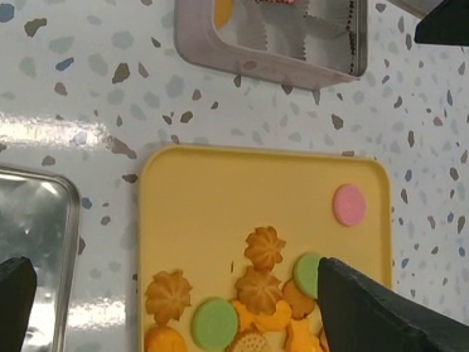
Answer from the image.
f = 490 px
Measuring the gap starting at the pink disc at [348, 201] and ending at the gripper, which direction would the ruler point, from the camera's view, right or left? left
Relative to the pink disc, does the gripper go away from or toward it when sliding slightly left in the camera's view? away from
